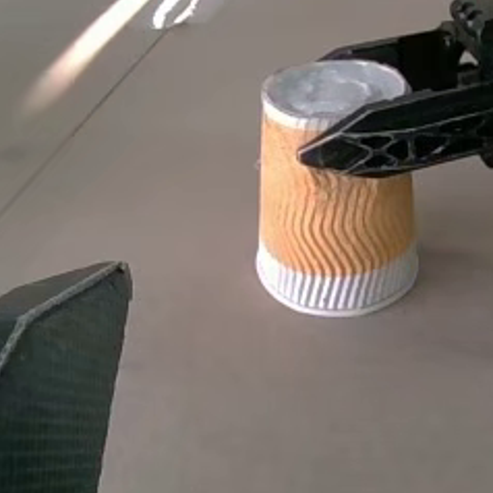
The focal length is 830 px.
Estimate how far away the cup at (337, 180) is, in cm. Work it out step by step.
Physical span: about 10.1 cm
Edges: (337, 61), (337, 315)
Span in the image = 315 - 61 = 254 px
Depth = focal length * physical span / span in the image = 830 * 10.1 / 254 = 33.0 cm
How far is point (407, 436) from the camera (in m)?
0.282
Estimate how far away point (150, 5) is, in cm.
60.7
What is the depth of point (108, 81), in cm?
51.0
